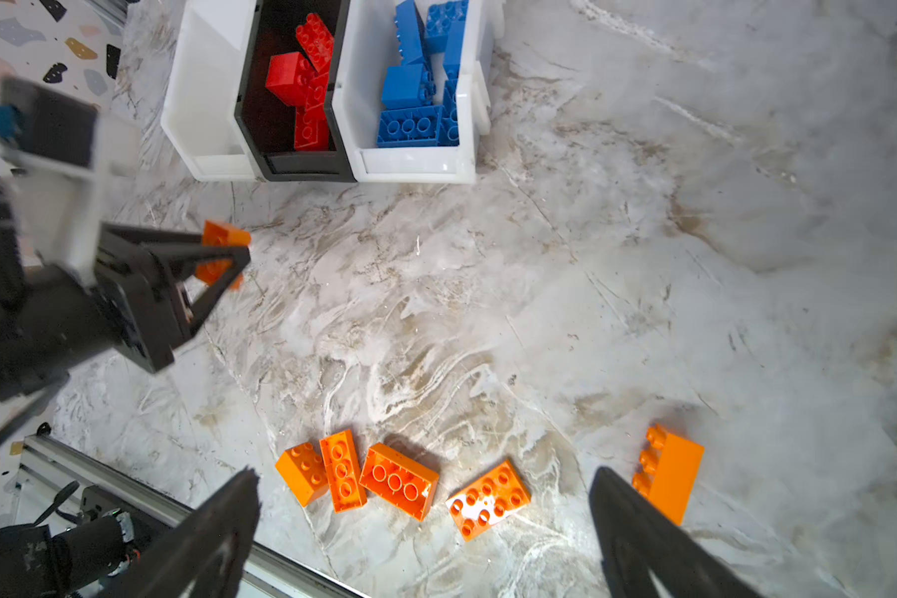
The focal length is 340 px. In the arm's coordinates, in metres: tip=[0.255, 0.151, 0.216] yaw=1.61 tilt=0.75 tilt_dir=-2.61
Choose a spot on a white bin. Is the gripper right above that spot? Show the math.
White bin: at (370, 44)
Going straight down, the gripper lands at: (521, 403)
Offset right in the picture ≈ -0.106 m
Offset up in the picture ≈ 0.297 m
Picture right, in the arm's axes = (cos(yaw), sin(yaw)) = (cos(1.61), sin(1.61)) = (-0.039, 0.999)
Picture up, in the arm's axes = (-sin(yaw), cos(yaw)) = (-0.999, -0.039)
Move = offset right · picture right + offset up · picture up = -0.106 · (-0.039, 0.999) + 0.297 · (-0.999, -0.039) = (-0.293, -0.117) m
New position = tip + move = (0.255, 0.151) + (-0.293, -0.117) = (-0.038, 0.034) m
Length of the move = √((-0.293)² + (-0.117)²) = 0.315 m
Lined up (within 0.02 m)? 0.315 ≥ 0.02, so no
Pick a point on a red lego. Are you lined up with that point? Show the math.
Red lego: at (290, 69)
Going straight down, the gripper lands at: (521, 403)
Offset right in the picture ≈ -0.198 m
Offset up in the picture ≈ 0.304 m
Picture right, in the arm's axes = (cos(yaw), sin(yaw)) = (cos(1.61), sin(1.61)) = (-0.039, 0.999)
Picture up, in the arm's axes = (-sin(yaw), cos(yaw)) = (-0.999, -0.039)
Move = offset right · picture right + offset up · picture up = -0.198 · (-0.039, 0.999) + 0.304 · (-0.999, -0.039) = (-0.296, -0.210) m
New position = tip + move = (0.255, 0.151) + (-0.296, -0.210) = (-0.041, -0.059) m
Length of the move = √((-0.296)² + (-0.210)²) = 0.363 m
Lined up (within 0.02 m)? 0.363 ≥ 0.02, so no
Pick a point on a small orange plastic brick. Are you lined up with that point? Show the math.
Small orange plastic brick: at (396, 478)
Going straight down, the gripper lands at: (521, 403)
Offset right in the picture ≈ -0.107 m
Offset up in the picture ≈ -0.062 m
Picture right, in the arm's axes = (cos(yaw), sin(yaw)) = (cos(1.61), sin(1.61)) = (-0.039, 0.999)
Picture up, in the arm's axes = (-sin(yaw), cos(yaw)) = (-0.999, -0.039)
Move = offset right · picture right + offset up · picture up = -0.107 · (-0.039, 0.999) + (-0.062) · (-0.999, -0.039) = (0.066, -0.104) m
New position = tip + move = (0.255, 0.151) + (0.066, -0.104) = (0.321, 0.047) m
Length of the move = √(0.066² + (-0.104)²) = 0.123 m
Lined up (within 0.02 m)? 0.123 ≥ 0.02, so no
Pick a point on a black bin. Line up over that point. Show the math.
Black bin: at (263, 117)
Going straight down, the gripper lands at: (521, 403)
Offset right in the picture ≈ -0.238 m
Offset up in the picture ≈ 0.270 m
Picture right, in the arm's axes = (cos(yaw), sin(yaw)) = (cos(1.61), sin(1.61)) = (-0.039, 0.999)
Picture up, in the arm's axes = (-sin(yaw), cos(yaw)) = (-0.999, -0.039)
Move = offset right · picture right + offset up · picture up = -0.238 · (-0.039, 0.999) + 0.270 · (-0.999, -0.039) = (-0.260, -0.248) m
New position = tip + move = (0.255, 0.151) + (-0.260, -0.248) = (-0.005, -0.097) m
Length of the move = √((-0.260)² + (-0.248)²) = 0.359 m
Lined up before the move (within 0.02 m)? 0.359 ≥ 0.02, so no
